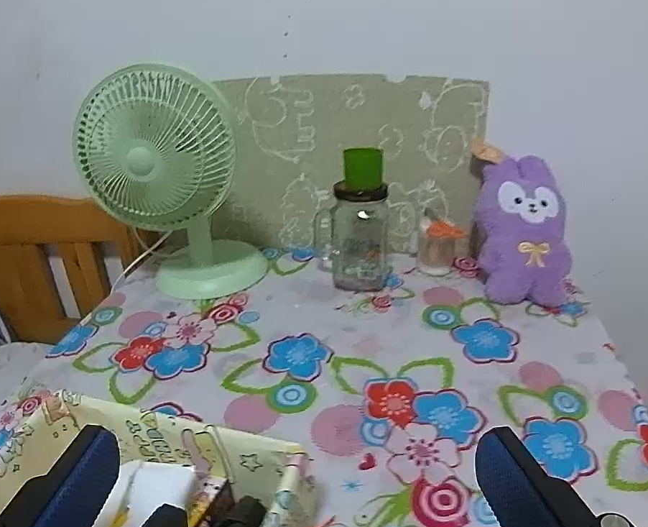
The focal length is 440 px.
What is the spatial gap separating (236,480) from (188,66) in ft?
2.057

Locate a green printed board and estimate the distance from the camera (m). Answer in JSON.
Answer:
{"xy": [358, 130], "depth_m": 0.660}

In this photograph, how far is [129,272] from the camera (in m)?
0.695

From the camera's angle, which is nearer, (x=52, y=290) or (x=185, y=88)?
(x=185, y=88)

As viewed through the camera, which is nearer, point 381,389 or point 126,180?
point 381,389

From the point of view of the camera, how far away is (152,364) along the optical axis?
1.540 feet

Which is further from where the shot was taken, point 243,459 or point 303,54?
point 303,54

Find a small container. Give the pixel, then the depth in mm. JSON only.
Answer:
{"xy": [437, 249], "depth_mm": 628}

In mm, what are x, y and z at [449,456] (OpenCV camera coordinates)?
(110, 162, 342)

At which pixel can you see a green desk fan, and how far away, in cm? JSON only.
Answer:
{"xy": [156, 166], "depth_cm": 47.9}

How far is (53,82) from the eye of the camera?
0.678 metres

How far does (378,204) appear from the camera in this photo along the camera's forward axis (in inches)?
22.19

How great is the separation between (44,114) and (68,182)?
0.497 ft

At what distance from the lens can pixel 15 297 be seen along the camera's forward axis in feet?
2.873

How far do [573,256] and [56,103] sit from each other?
3.211ft

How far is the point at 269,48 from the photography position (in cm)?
62.1

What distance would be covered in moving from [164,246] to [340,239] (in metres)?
0.376

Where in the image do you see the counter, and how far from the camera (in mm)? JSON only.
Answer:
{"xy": [444, 360], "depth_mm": 464}

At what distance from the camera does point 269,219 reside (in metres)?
0.744

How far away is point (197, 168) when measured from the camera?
1.615 feet

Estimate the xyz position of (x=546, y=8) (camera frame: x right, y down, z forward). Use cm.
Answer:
(33.5, -38.7, 52.3)
